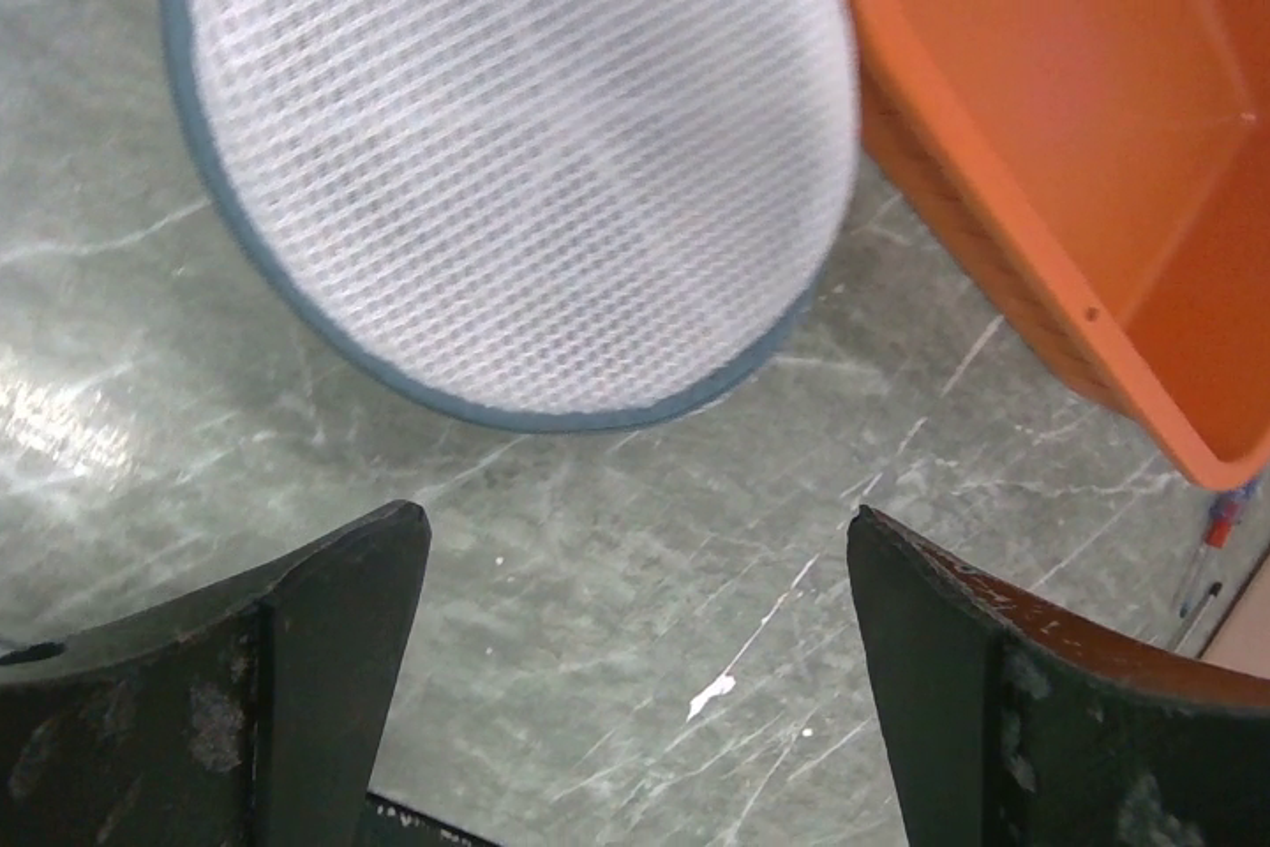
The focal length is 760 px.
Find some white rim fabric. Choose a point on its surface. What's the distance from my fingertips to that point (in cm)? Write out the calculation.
Where the fingertips would meet: pixel (633, 518), depth ≈ 14.9 cm
White rim fabric: pixel (538, 177), depth ≈ 18.3 cm
Forward = object depth - fingertip depth = 18.3 - 14.9 = 3.4 cm
Right of the fingertips ≈ -2.4 cm
Down from the fingertips ≈ -7.8 cm
Total distance = √(forward² + right² + down²) = √(3.4² + (-2.4)² + (-7.8)²) = 8.8 cm
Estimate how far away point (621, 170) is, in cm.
18.9
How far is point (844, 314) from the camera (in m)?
0.388
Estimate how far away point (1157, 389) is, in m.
0.342
